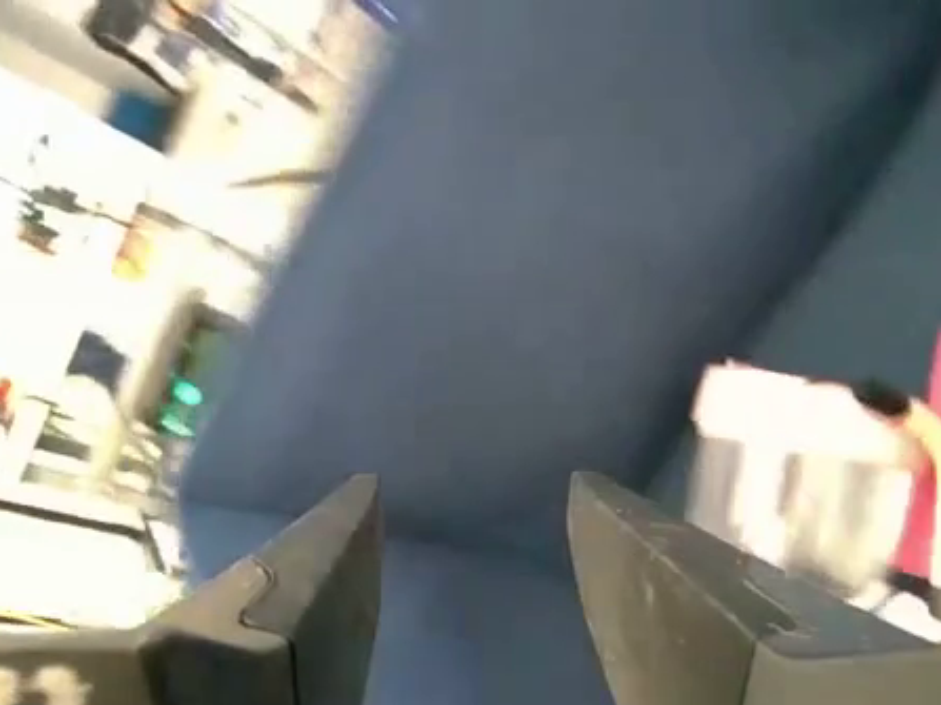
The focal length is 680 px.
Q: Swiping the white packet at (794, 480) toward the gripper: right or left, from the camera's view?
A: Left
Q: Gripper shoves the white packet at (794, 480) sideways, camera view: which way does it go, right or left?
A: Right
